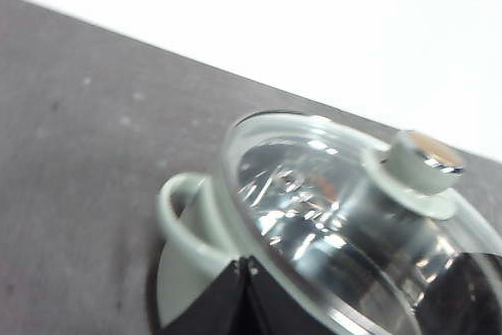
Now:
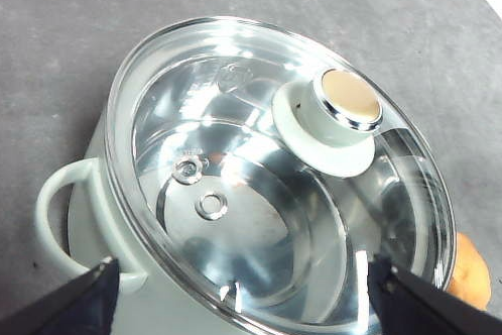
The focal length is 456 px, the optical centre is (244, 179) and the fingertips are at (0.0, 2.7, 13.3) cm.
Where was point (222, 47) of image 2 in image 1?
[310, 141]
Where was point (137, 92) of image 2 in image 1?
[244, 147]
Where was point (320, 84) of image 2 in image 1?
[407, 138]
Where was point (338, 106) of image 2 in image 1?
[425, 152]
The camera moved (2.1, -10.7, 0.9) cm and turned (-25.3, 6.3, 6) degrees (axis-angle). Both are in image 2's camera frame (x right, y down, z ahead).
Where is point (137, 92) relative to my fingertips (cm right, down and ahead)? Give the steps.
Same point in image 1: (244, 147)
Lens distortion: small
Without the rotation = (244, 147) rotated by (25.3, -6.3, -6) degrees = (174, -75)
Disparity in y = -75 - 92 = -167 px
Pixels from centre = -75 - 179 = -254 px
Depth = (focal length * move down - pixels from centre * move ahead) / disparity = (456 * (-10.7) - (-254) * 0.9) / (-167) = (-4879.2 - (-228.6)) / (-167) = -4650.6 / (-167) = 27.8 cm
Right of the camera = (x - centre x) * depth / focal length = (137 - 244) * 27.8 / 456 = -6.5 cm
Down from the camera = (y - centre y) * depth / focal length = (92 - 179) * 27.8 / 456 = -5.3 cm
Offset = (right, down, depth) - fingertips = (-6.5, -5.3, 27.8) - (0.0, 2.7, 13.3) = (-6.5, -8.0, 14.5) cm
Between the fingers? no
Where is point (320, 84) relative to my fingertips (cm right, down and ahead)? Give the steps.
Same point in image 1: (407, 138)
Lens distortion: small
Without the rotation = (407, 138) rotated by (25.3, -6.3, -6) degrees = (356, -101)
Disparity in y = -101 - 84 = -185 px
Pixels from centre = -101 - 179 = -280 px
Depth = (focal length * move down - pixels from centre * move ahead) / disparity = (456 * (-10.7) - (-280) * 0.9) / (-185) = (-4879.2 - (-252)) / (-185) = -4627.2 / (-185) = 25.0 cm
Right of the camera = (x - centre x) * depth / focal length = (320 - 244) * 25.0 / 456 = 4.2 cm
Down from the camera = (y - centre y) * depth / focal length = (84 - 179) * 25.0 / 456 = -5.2 cm
Offset = (right, down, depth) - fingertips = (4.2, -5.2, 25.0) - (0.0, 2.7, 13.3) = (4.2, -7.9, 11.7) cm
Between the fingers? no
